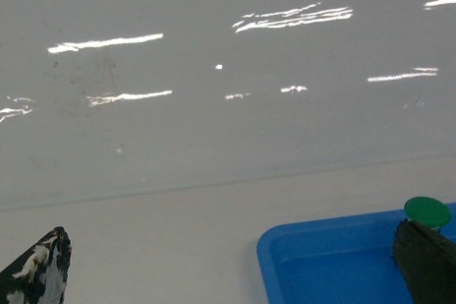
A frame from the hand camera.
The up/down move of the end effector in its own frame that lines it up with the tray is 24 cm down.
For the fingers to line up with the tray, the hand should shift 13 cm to the right.
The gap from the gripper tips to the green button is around 33 cm.
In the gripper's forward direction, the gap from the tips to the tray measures 21 cm.
